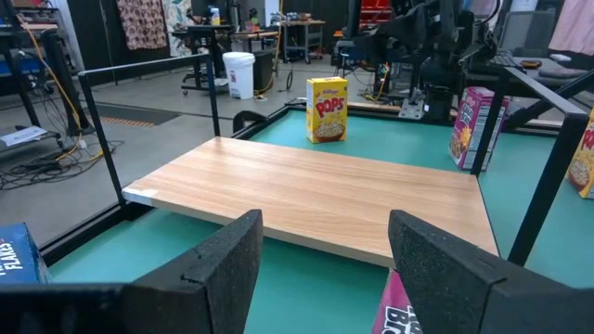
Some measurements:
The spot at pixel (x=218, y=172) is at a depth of 40.1 centimetres.
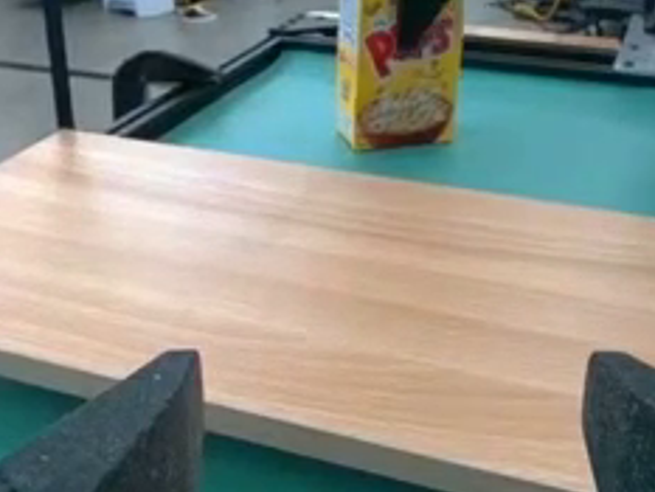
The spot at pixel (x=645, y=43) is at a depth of 73.7 centimetres.
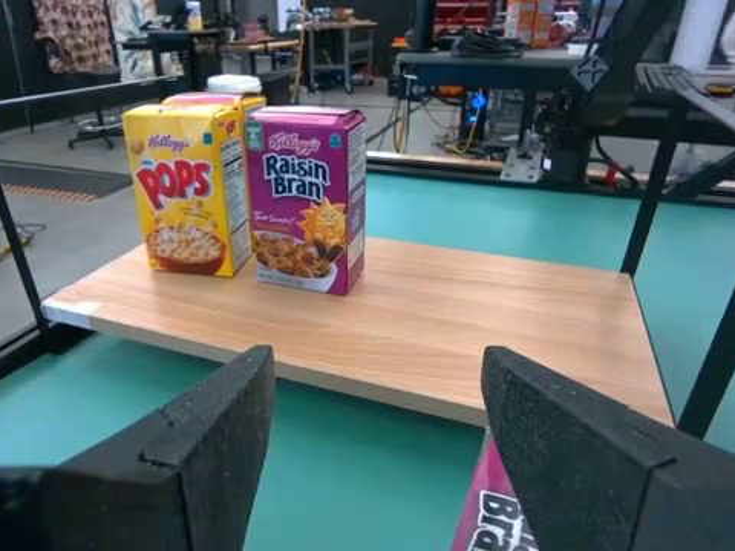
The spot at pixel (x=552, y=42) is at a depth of 124.6 centimetres.
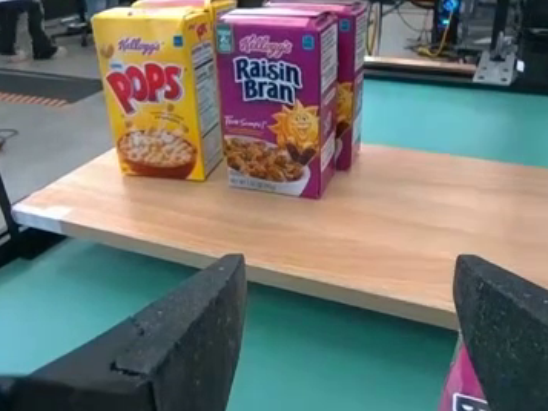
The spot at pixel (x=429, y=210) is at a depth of 33.7 centimetres.
